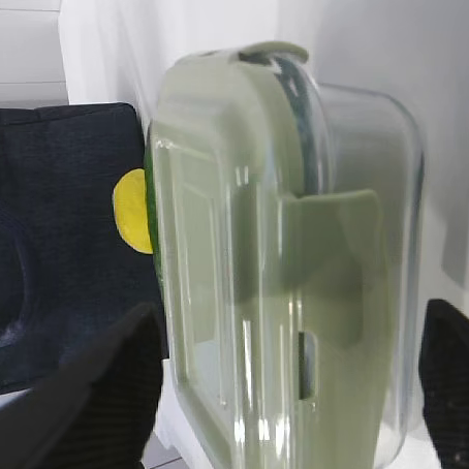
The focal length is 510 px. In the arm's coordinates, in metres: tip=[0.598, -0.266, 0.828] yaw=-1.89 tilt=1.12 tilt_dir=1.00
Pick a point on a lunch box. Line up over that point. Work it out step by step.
Lunch box: at (271, 289)
Going straight down, the gripper lands at: (287, 336)
Offset right in the image ≈ -0.001 m
Offset up in the image ≈ 0.012 m
Image right, in the arm's axes = (cos(yaw), sin(yaw)) = (cos(-1.89), sin(-1.89)) = (-0.314, -0.949)
Image up, in the arm's axes = (-sin(yaw), cos(yaw)) = (0.949, -0.314)
Move = offset right × image right + offset up × image up = -0.001 × (-0.314, -0.949) + 0.012 × (0.949, -0.314) = (0.012, -0.003) m
Target = tip + move = (0.598, -0.266) + (0.012, -0.003) = (0.610, -0.269) m
Length of the move = √(0.012² + (-0.003)²) = 0.012 m
Lined up to begin with (within 0.02 m)? 0.012 < 0.02, so yes
